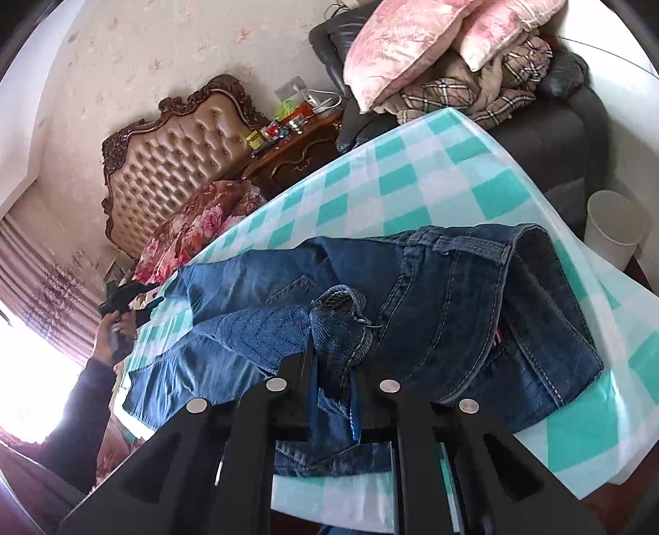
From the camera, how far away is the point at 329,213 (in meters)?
0.407

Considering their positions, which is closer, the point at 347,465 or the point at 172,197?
the point at 347,465

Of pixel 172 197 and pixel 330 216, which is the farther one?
pixel 172 197

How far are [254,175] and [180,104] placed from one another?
0.808 meters

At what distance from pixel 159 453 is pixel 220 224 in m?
1.293

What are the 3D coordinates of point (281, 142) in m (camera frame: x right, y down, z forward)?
(-0.237, -0.611, 1.130)

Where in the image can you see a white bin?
(612, 230)

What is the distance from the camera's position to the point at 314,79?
1154mm

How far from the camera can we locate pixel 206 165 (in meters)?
1.477

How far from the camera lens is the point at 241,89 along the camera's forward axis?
1.148 metres

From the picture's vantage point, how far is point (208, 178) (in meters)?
1.548

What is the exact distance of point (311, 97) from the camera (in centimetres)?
108.2

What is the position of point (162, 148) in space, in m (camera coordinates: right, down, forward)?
(-1.144, -0.823, 1.334)

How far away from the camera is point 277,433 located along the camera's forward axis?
0.062m

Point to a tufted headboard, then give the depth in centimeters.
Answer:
(173,164), 144.2 centimeters

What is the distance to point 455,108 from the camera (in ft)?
1.697

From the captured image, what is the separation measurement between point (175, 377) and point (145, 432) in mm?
211

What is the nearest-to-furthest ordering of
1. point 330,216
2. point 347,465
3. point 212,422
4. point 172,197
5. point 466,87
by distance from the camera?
point 212,422, point 347,465, point 330,216, point 466,87, point 172,197

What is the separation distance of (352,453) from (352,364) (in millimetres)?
108
